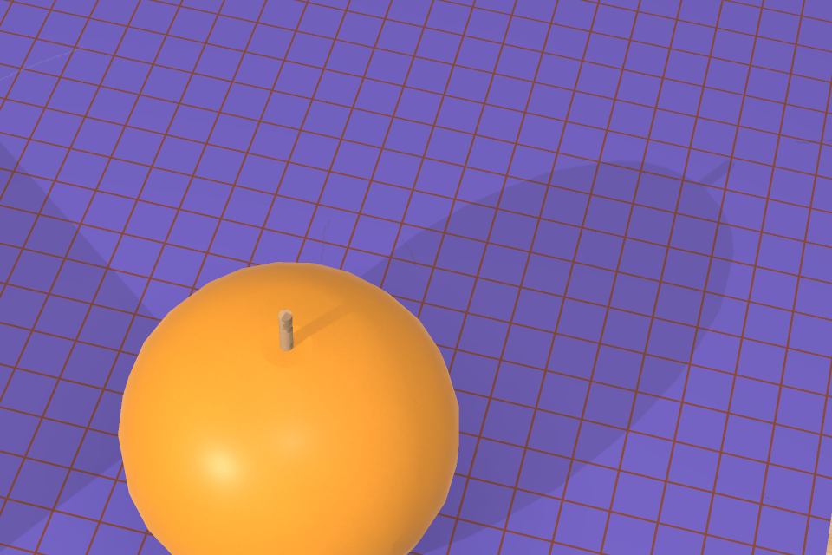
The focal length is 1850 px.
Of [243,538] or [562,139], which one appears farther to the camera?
[562,139]

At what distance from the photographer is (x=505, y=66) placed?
466 millimetres

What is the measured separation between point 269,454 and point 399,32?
6.60 inches

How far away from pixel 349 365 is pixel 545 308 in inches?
3.65

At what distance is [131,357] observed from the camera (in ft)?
1.353

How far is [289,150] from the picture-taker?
448mm

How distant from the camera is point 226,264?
42.8 centimetres

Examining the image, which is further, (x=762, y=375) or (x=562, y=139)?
(x=562, y=139)

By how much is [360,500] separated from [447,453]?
0.95 inches

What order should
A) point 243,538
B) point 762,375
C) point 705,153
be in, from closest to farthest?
point 243,538 → point 762,375 → point 705,153

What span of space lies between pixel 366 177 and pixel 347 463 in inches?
4.79

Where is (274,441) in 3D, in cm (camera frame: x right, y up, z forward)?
(-2.6, -3.0, 33.5)

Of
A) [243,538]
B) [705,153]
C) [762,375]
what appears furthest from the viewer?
[705,153]

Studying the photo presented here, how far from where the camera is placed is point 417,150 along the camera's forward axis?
449 mm

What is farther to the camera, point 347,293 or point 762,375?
point 762,375

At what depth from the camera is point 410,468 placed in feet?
1.130

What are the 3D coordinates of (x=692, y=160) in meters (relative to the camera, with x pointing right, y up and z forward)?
(0.067, 0.028, 0.450)

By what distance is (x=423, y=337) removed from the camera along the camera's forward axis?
358mm

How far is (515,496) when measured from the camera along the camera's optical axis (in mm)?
395

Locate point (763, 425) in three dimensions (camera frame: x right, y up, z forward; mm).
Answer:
(77, -33, 408)

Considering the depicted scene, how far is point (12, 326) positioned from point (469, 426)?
0.105m

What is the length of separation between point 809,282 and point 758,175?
1.28 inches

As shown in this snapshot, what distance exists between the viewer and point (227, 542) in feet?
1.119
